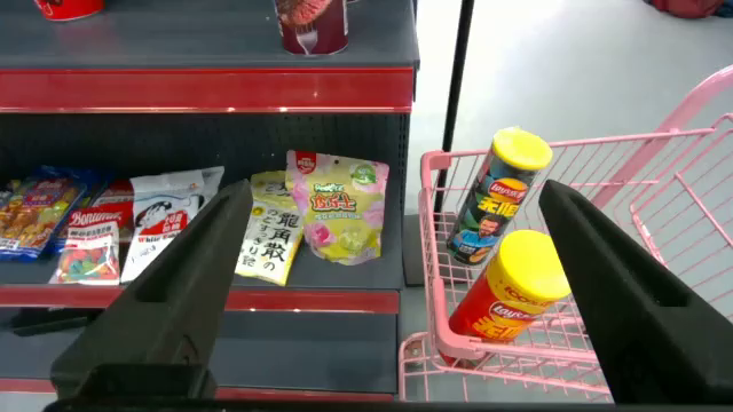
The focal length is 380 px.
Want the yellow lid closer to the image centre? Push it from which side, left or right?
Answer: right
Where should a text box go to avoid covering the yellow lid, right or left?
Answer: left
